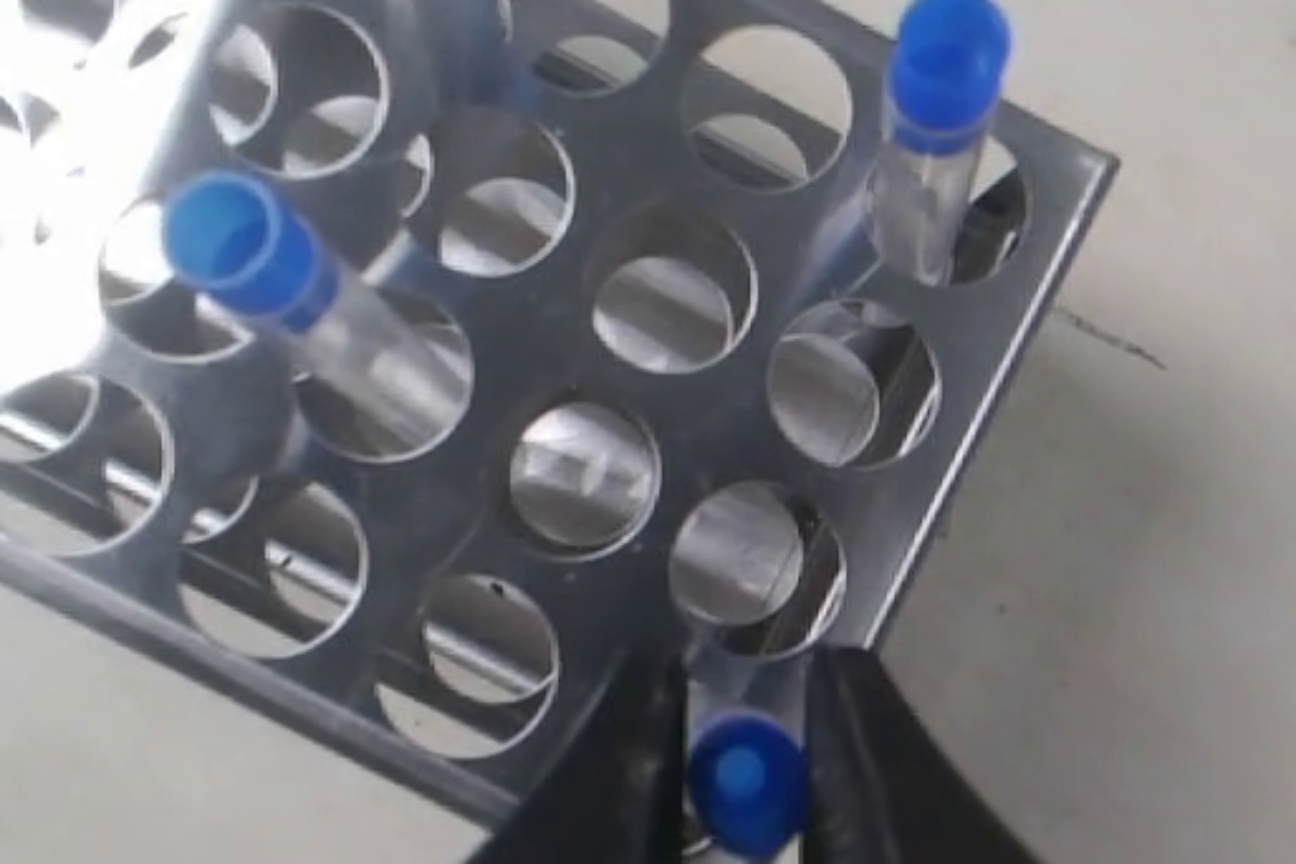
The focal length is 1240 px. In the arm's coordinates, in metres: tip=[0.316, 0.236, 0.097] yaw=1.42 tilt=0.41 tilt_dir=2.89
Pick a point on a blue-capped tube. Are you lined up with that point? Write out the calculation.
Blue-capped tube: pixel (749, 784)
Spot straight below the gripper: (749, 738)
Error right in the picture ≈ -0.001 m
Error up in the picture ≈ -0.001 m
Picture right, in the arm's axes = (cos(yaw), sin(yaw)) = (cos(1.42), sin(1.42)) = (0.150, 0.989)
Picture up, in the arm's axes = (-sin(yaw), cos(yaw)) = (-0.989, 0.150)
Move = error right × picture right + error up × picture up = -0.001 × (0.150, 0.989) + (-0.001) × (-0.989, 0.150) = (0.001, -0.001) m
Target = tip + move = (0.316, 0.236) + (0.001, -0.001) = (0.317, 0.235) m
Length of the move = √(0.001² + (-0.001)²) = 0.001 m
Lined up (within 0.02 m)? 0.001 < 0.02, so yes
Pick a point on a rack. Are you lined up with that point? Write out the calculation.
Rack: pixel (584, 69)
Spot straight below the gripper: (749, 738)
Error right in the picture ≈ -0.020 m
Error up in the picture ≈ 0.078 m
Picture right, in the arm's axes = (cos(yaw), sin(yaw)) = (cos(1.42), sin(1.42)) = (0.150, 0.989)
Picture up, in the arm's axes = (-sin(yaw), cos(yaw)) = (-0.989, 0.150)
Move = error right × picture right + error up × picture up = -0.020 × (0.150, 0.989) + 0.078 × (-0.989, 0.150) = (-0.080, -0.008) m
Target = tip + move = (0.316, 0.236) + (-0.080, -0.008) = (0.236, 0.228) m
Length of the move = √((-0.080)² + (-0.008)²) = 0.080 m
Lined up (within 0.02 m)? 0.080 ≥ 0.02, so no
